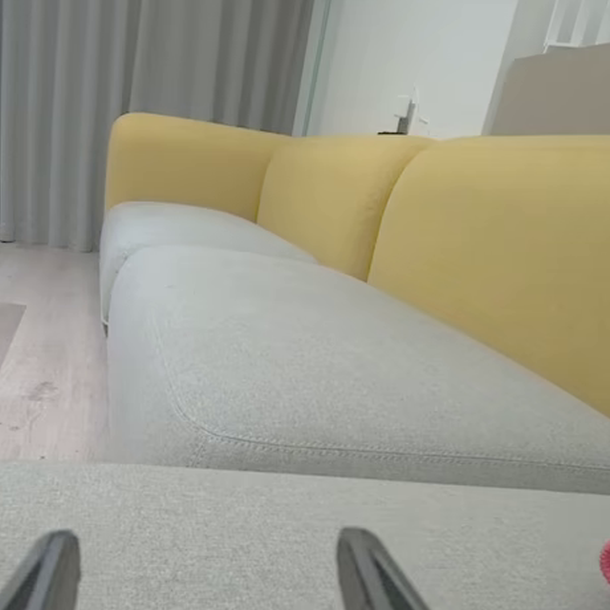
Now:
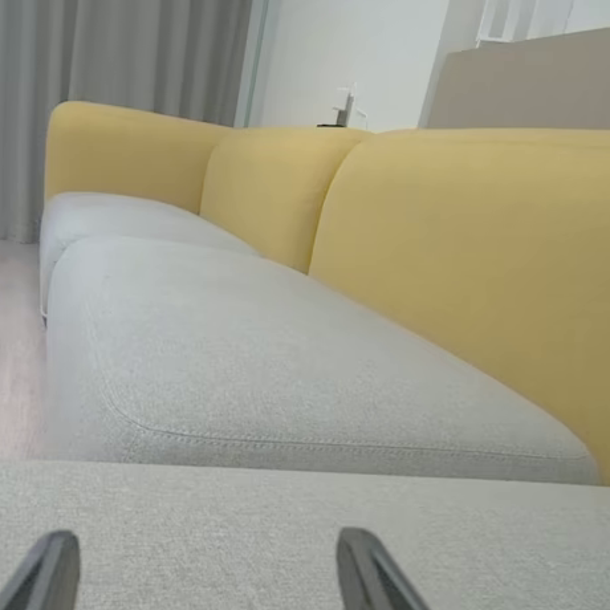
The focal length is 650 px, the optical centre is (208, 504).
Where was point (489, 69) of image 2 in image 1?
[558, 75]
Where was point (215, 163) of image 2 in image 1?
[273, 172]
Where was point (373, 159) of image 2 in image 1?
[435, 167]
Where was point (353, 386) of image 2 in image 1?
[418, 395]
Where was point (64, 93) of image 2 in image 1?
[125, 105]
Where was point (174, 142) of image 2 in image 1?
[232, 151]
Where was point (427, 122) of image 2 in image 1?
[491, 129]
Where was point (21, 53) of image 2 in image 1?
[85, 67]
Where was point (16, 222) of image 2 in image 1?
[77, 231]
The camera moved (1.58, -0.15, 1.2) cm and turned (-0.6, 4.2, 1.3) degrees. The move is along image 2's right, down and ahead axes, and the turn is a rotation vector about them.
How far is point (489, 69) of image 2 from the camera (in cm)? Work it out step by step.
In image 1: (558, 75)
Lens distortion: too large to triangulate
Depth by eye ≈ 143.4 cm
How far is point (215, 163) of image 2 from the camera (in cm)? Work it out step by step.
In image 1: (273, 172)
Lens distortion: small
With the camera's turn undone = (273, 172) rotated by (0.6, -4.2, -1.3) degrees = (218, 164)
Parallax in x = 218 - 215 = 3 px, too small to triangulate
Depth by eye ≈ 240.4 cm
